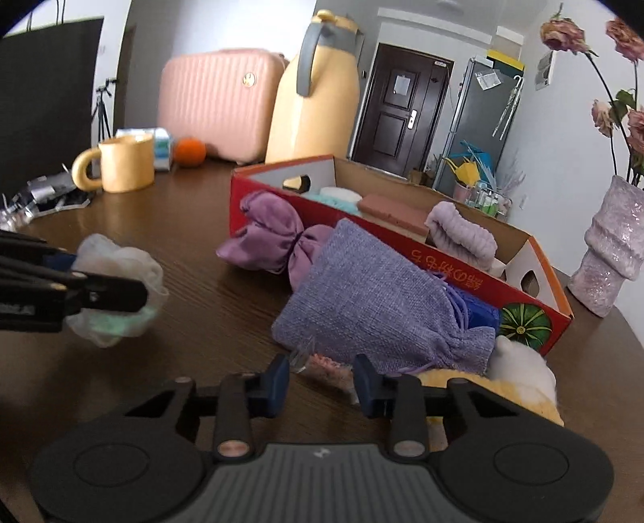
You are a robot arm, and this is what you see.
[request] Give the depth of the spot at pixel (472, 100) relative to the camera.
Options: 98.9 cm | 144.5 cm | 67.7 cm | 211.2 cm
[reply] 211.2 cm
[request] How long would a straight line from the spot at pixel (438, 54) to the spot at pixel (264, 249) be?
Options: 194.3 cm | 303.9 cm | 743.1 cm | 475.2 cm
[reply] 475.2 cm
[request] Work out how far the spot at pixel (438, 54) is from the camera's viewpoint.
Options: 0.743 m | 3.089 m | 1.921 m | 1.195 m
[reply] 3.089 m
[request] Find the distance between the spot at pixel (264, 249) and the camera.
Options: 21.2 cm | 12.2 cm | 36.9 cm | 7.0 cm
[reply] 21.2 cm
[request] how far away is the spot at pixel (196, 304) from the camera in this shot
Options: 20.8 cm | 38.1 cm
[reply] 20.8 cm
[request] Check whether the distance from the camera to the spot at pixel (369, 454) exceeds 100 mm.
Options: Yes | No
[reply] No
